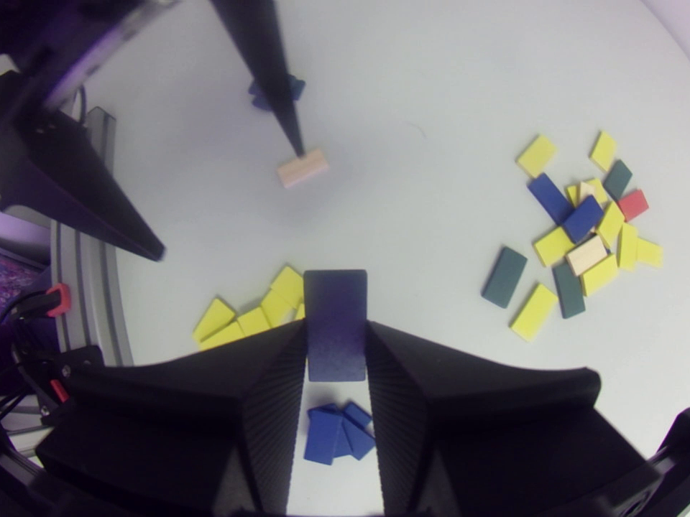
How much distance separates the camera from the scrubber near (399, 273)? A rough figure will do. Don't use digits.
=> Scrubber not found
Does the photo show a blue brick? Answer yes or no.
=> Yes
